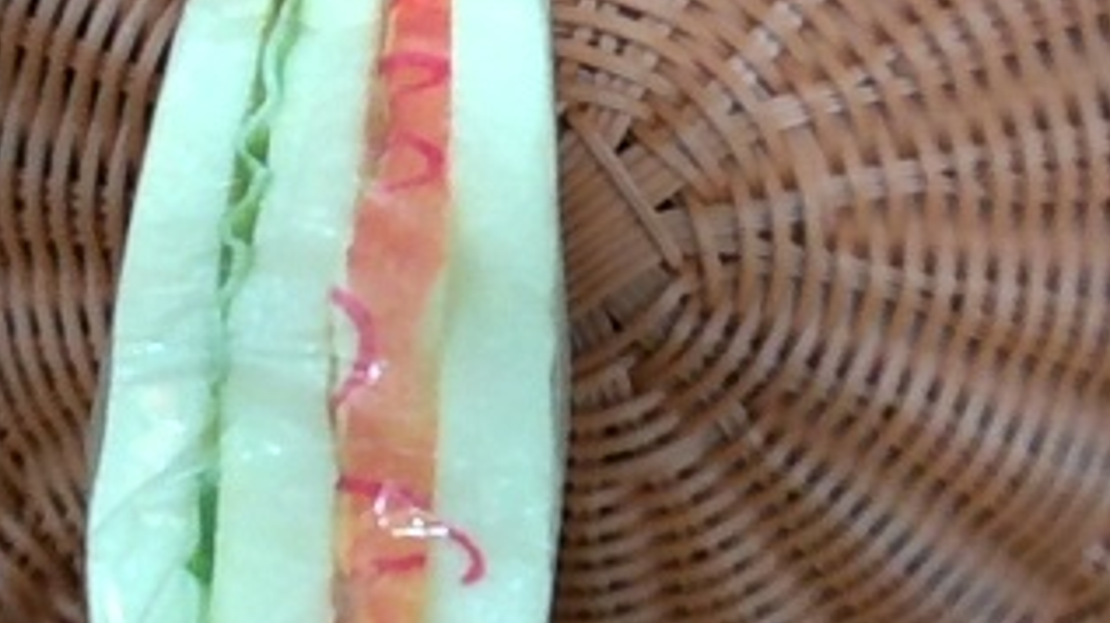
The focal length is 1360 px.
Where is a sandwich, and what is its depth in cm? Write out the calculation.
Pixel: (334, 558)
Opposite edges: (90, 551), (551, 580)
Apparent size = sqrt((551 - 90)^2 + (580 - 551)^2) = 462 px
Actual size: about 4.7 cm
Distance from the camera = focal length * actual size / apparent size = 1360 * 4.7 / 462 = 13.8 cm
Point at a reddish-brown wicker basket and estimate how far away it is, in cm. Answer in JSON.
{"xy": [971, 243], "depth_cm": 21.2}
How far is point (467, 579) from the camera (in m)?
0.136
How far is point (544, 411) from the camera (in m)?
0.144
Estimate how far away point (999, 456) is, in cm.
22.3
